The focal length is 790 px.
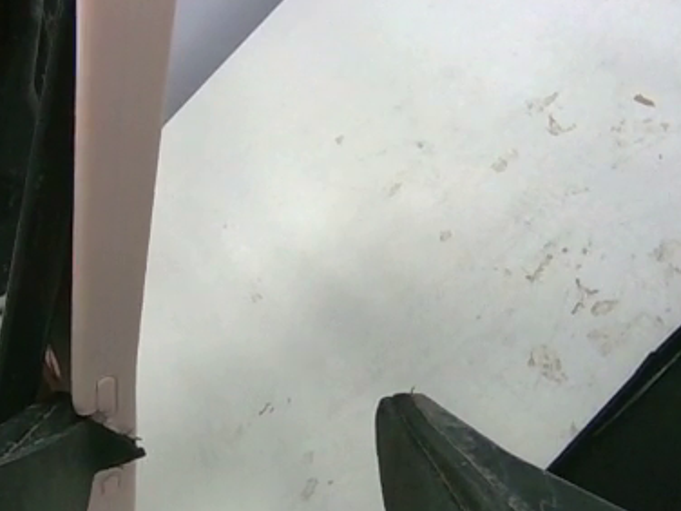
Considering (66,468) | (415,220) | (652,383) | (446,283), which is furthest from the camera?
(415,220)

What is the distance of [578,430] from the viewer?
0.310 meters

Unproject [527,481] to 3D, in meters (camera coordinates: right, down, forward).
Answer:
(0.023, 0.028, 0.097)

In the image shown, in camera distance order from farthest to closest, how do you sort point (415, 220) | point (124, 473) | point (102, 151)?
1. point (415, 220)
2. point (124, 473)
3. point (102, 151)

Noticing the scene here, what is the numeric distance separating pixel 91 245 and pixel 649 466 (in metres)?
0.238

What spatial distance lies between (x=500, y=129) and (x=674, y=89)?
86 mm

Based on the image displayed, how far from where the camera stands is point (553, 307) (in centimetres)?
35.0

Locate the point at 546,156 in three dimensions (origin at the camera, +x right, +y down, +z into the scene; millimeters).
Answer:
(100, -48, 405)

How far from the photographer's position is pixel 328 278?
0.450m

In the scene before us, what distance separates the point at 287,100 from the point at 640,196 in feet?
0.994

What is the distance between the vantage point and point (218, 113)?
65.3 cm

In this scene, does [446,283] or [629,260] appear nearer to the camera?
[629,260]

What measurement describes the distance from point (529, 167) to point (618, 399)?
14.6 cm

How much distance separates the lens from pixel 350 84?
55.4 centimetres

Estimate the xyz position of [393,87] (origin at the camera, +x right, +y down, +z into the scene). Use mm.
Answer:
(32, -107, 519)

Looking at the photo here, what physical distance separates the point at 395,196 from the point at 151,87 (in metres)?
0.362

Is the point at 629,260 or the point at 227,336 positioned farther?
the point at 227,336

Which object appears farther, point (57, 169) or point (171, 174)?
point (171, 174)

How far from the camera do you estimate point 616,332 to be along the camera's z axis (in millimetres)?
326

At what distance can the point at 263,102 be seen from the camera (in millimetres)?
614

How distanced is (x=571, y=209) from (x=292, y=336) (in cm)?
16.0

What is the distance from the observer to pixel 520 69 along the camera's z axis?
0.456 meters

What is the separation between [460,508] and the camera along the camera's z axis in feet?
0.315
